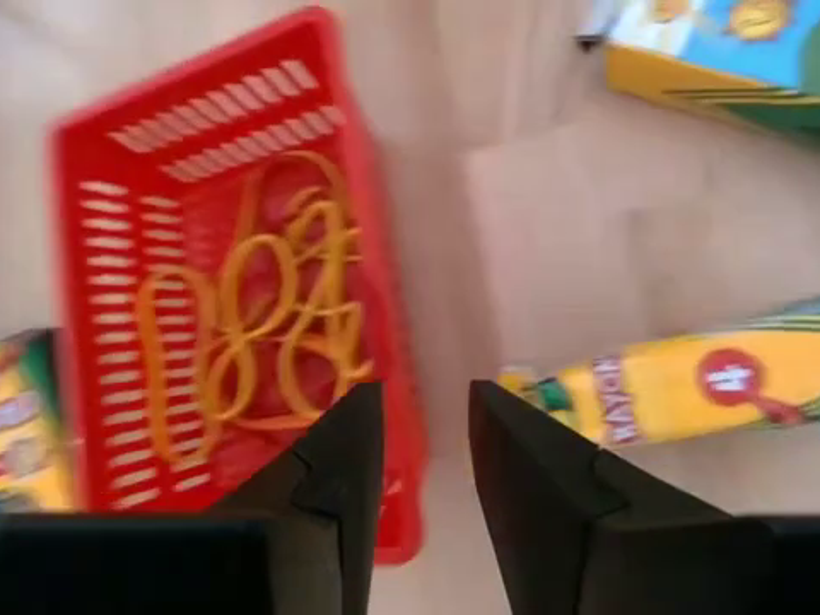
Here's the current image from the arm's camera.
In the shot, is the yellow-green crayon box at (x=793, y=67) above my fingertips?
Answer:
yes
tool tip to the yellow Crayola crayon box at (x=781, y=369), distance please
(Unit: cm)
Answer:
9.5 centimeters
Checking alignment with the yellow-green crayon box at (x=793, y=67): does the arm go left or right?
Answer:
right
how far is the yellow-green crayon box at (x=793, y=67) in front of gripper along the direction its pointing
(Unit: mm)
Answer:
56 millimeters
